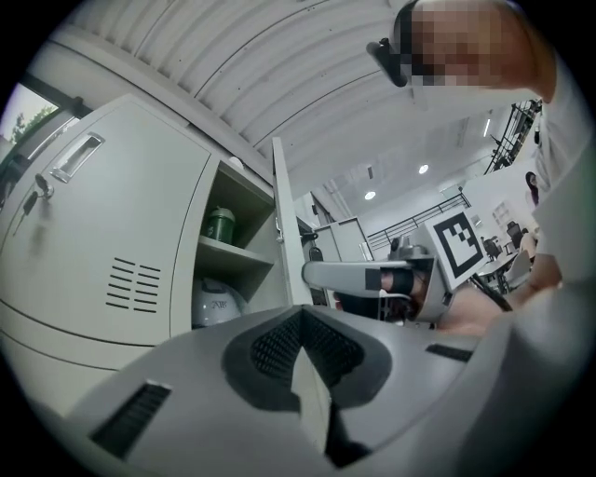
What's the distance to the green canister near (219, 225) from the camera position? The green canister near (219, 225) lies at roughly 37.0 cm from the camera.
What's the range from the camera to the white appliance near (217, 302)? The white appliance near (217, 302) sits 32.7 cm from the camera.
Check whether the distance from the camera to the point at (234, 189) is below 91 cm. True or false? True.
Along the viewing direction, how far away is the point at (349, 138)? The point at (349, 138) lies at roughly 124.8 cm from the camera.
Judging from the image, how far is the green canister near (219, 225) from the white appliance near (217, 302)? The vector from the green canister near (219, 225) to the white appliance near (217, 302) has a length of 21.2 cm.
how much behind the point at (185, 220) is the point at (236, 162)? The point at (236, 162) is farther from the camera than the point at (185, 220) by 21.3 cm.
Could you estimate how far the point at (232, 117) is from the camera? The distance from the camera to the point at (232, 117) comes out to 92.6 cm.
